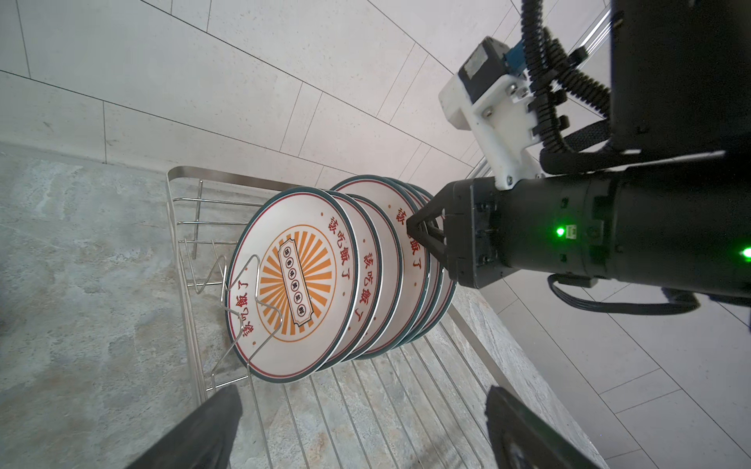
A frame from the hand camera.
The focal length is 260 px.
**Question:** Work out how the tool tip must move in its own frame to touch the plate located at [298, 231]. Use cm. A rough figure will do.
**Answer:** It's 7cm left, 2cm down and 20cm forward.

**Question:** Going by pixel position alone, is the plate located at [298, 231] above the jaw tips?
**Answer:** Yes.

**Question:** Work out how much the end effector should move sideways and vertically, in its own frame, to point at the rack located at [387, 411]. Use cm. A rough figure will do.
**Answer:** Move 3cm right and 24cm down.

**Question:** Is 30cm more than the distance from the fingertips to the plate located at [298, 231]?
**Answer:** yes

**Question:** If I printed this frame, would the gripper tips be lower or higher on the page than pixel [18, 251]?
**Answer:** The gripper tips are lower in the frame.

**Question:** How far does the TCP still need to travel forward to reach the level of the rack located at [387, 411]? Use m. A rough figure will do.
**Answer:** Close to 0.15m.

